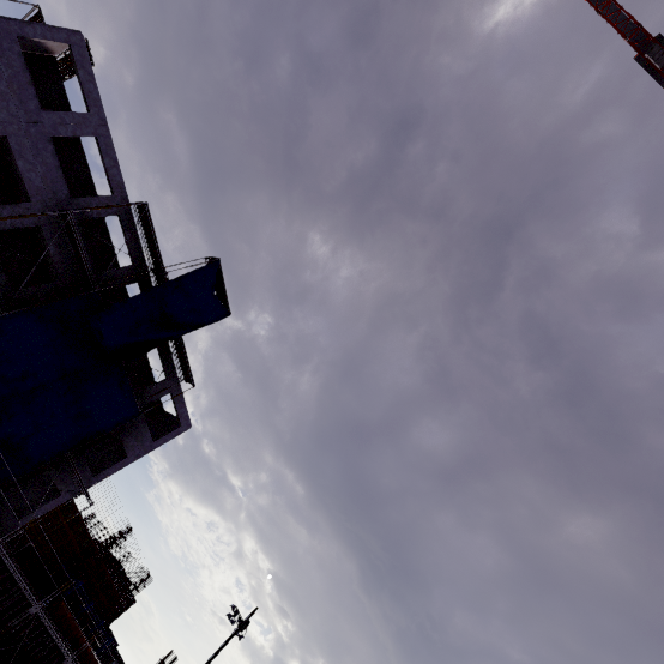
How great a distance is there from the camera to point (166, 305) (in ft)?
77.4

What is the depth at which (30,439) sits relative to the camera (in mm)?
19431

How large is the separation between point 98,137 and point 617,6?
69536mm

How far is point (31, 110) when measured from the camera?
61.8ft

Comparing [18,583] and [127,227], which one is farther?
[127,227]

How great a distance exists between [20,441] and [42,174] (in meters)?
13.4

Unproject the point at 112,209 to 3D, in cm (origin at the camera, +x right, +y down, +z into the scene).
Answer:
(-1249, -694, 2225)

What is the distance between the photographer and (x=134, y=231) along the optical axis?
76.9 feet

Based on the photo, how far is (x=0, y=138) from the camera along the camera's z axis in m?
20.2

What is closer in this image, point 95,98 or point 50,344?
point 50,344

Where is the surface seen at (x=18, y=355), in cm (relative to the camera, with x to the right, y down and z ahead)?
(-1499, 116, 1850)

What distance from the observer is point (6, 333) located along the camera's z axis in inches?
709

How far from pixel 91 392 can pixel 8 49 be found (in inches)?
648

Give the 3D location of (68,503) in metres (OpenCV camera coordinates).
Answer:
(-15.95, 10.49, 23.07)

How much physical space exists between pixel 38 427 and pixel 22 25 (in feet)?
61.9

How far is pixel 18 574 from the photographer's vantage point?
15.7m

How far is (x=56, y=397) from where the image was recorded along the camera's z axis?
65.8 ft

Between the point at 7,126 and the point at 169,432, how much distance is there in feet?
64.0

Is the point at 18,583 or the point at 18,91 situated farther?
the point at 18,91

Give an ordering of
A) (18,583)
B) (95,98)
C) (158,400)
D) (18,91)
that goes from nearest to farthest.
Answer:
(18,583), (18,91), (95,98), (158,400)

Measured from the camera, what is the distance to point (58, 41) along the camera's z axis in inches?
757

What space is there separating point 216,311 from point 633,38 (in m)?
68.0

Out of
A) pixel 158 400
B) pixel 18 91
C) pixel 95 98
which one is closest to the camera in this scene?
pixel 18 91
